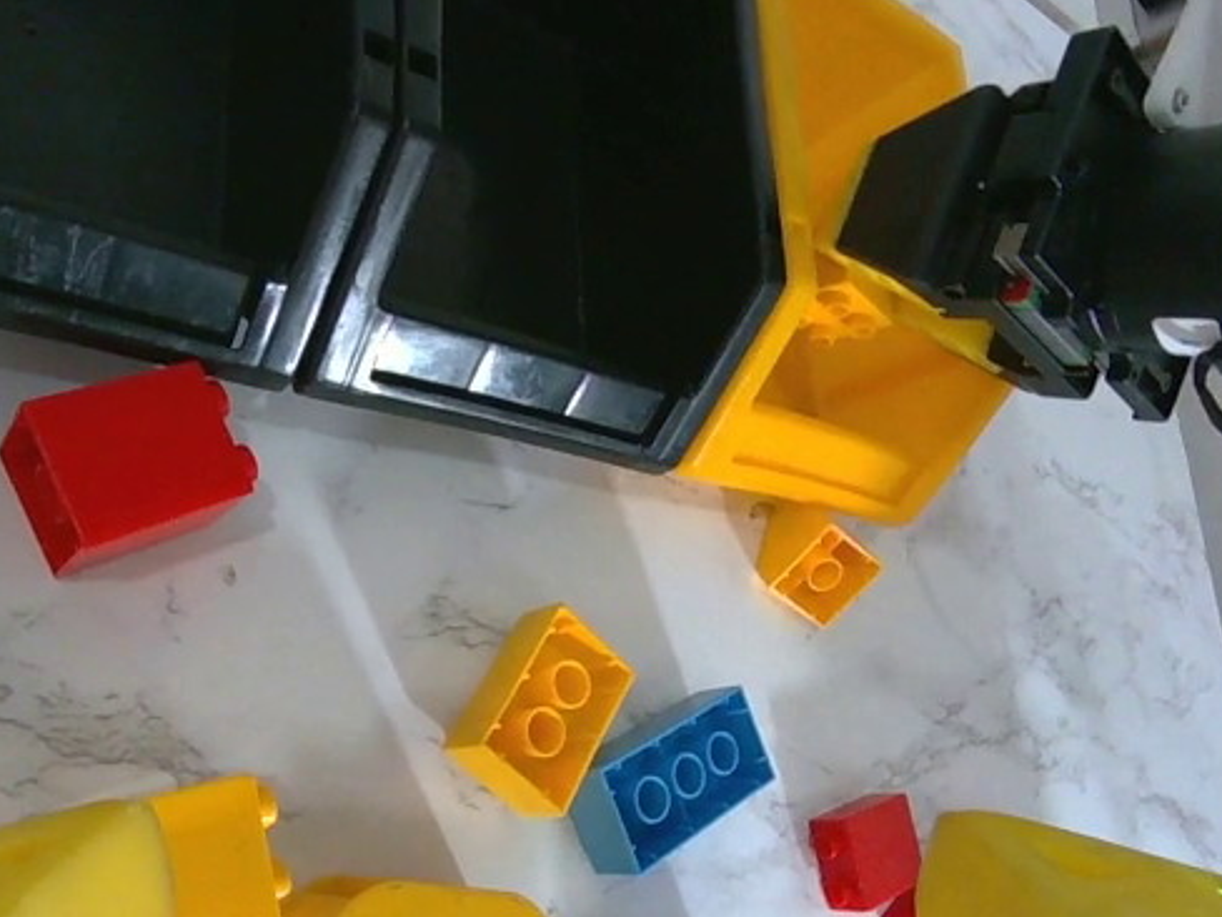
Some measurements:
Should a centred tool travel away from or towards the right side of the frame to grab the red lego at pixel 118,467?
Away from.
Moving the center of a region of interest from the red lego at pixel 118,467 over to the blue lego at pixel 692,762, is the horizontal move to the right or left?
Right.
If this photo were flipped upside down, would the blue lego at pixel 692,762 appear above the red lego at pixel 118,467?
Yes.
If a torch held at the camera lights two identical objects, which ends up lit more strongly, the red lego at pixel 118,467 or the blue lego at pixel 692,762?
The red lego.
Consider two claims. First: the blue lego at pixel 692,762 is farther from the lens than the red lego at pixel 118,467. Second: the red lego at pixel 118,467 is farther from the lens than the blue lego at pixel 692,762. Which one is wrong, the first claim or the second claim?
The second claim.
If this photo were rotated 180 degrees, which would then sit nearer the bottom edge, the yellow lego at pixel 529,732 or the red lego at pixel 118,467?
The red lego.
